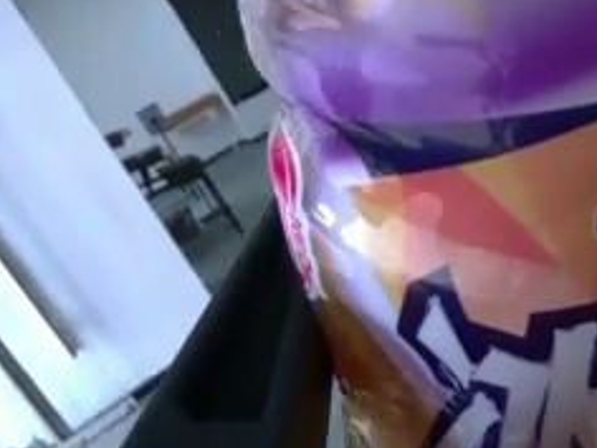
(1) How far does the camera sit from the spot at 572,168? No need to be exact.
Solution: About 0.06 m
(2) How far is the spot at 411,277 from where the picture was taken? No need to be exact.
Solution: About 0.07 m
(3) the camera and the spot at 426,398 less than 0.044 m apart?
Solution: No
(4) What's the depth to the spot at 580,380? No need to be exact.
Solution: About 0.07 m
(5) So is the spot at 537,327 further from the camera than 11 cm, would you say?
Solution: No
